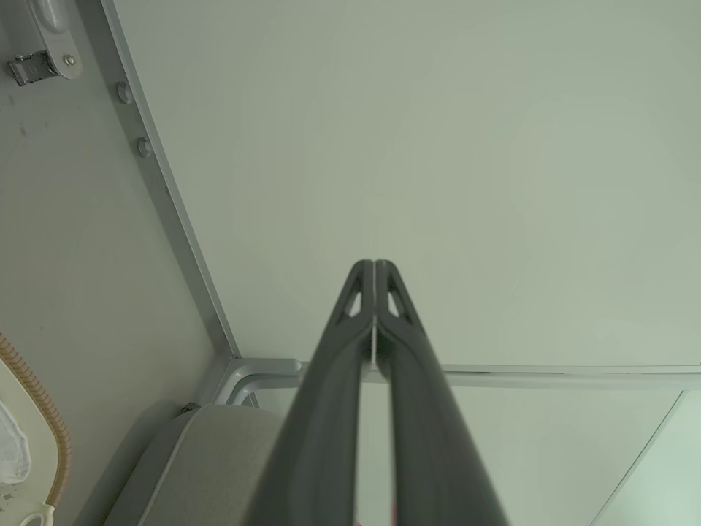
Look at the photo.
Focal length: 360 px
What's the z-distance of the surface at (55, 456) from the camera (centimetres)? 38.2cm
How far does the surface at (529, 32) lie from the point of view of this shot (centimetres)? 46.3cm
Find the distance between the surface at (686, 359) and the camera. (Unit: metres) 0.744m
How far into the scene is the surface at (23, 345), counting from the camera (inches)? 18.7in
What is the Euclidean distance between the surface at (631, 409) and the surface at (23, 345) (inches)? 48.0in
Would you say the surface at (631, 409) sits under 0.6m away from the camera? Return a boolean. false
